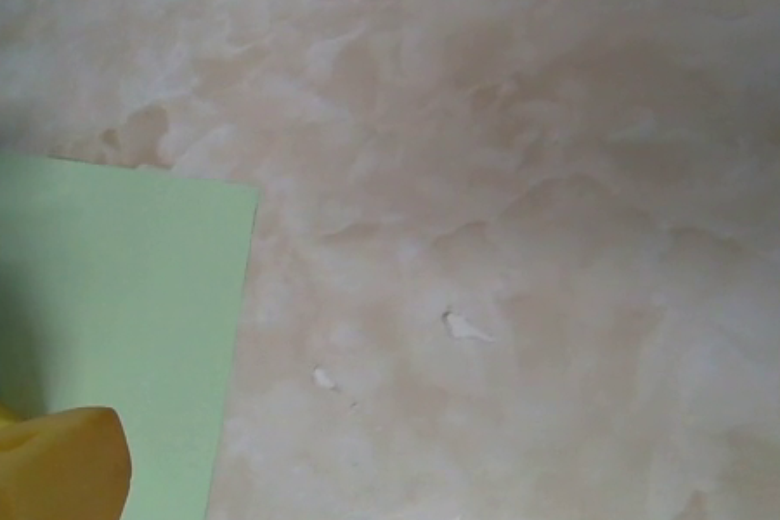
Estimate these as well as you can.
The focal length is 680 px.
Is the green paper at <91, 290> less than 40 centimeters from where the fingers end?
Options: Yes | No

Yes

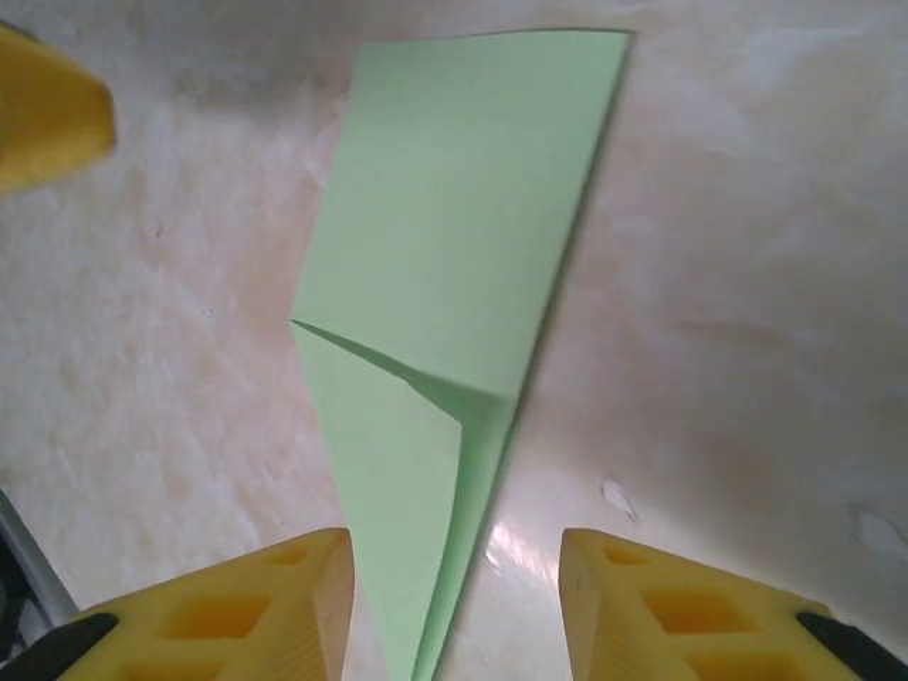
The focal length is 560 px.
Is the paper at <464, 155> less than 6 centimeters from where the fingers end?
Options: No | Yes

No

